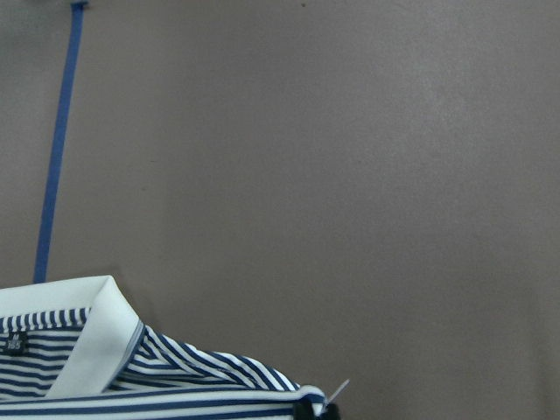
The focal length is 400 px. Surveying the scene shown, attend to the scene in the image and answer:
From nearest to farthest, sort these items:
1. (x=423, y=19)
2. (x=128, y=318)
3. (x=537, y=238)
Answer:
1. (x=537, y=238)
2. (x=128, y=318)
3. (x=423, y=19)

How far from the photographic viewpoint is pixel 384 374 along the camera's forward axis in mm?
237

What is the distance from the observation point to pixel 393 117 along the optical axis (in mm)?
270

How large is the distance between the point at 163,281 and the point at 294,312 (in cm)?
9.0

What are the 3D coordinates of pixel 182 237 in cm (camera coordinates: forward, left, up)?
(27.5, 6.7, -2.0)

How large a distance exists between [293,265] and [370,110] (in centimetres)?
11.6

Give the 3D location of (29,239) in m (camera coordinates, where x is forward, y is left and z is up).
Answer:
(0.292, 0.182, -0.022)

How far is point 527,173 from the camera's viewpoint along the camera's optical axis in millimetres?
249

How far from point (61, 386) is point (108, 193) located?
13.0cm

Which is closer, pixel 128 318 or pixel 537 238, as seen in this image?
pixel 537 238

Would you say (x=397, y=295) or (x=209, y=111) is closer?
(x=397, y=295)

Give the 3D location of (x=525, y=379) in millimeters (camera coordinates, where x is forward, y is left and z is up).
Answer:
(225, -136, -95)

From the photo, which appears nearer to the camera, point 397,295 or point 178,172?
point 397,295

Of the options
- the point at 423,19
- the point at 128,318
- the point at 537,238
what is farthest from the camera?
the point at 423,19

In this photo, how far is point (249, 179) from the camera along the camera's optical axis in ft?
0.91

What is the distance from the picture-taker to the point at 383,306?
0.805 feet

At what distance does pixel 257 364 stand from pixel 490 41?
0.26 meters

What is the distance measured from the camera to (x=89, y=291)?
27.0 cm

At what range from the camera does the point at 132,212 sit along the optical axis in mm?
284

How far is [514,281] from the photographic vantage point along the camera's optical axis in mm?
237

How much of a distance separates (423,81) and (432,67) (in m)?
0.01

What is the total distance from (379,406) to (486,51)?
0.24m

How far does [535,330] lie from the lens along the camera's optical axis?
22.9cm
